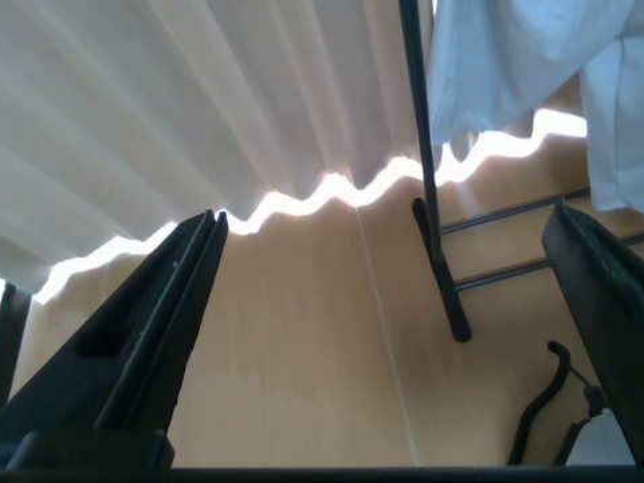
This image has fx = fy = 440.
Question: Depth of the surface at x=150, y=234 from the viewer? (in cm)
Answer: 126.9 centimetres

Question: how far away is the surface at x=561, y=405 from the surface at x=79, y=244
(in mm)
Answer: 1277 millimetres

